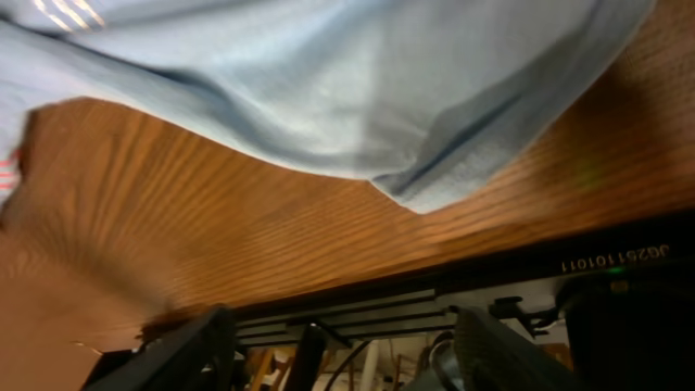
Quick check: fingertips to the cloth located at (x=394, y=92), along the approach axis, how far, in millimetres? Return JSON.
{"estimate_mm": 99}

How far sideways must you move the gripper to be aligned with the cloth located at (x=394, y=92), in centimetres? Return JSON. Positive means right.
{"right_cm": 2}

